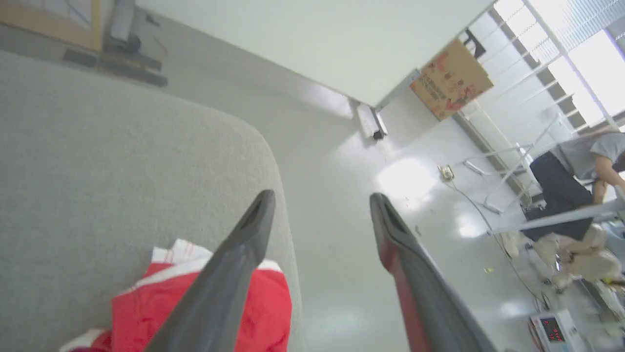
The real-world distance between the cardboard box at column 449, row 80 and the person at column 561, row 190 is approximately 44.4 inches.
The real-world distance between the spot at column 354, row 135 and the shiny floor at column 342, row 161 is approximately 8.9 inches.
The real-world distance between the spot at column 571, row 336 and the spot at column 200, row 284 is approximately 84.4 inches.
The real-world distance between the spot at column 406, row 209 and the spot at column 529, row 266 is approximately 53.5 inches.
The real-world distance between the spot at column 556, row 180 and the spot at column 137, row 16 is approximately 92.6 inches.
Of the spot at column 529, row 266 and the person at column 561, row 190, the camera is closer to the person at column 561, row 190.
